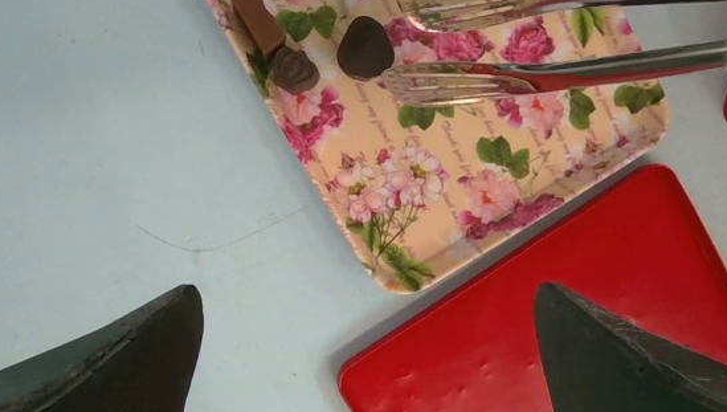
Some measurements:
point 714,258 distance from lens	36.2 centimetres
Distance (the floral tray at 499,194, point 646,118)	10.7 centimetres
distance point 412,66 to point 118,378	27.5 centimetres
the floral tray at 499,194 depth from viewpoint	34.8 centimetres
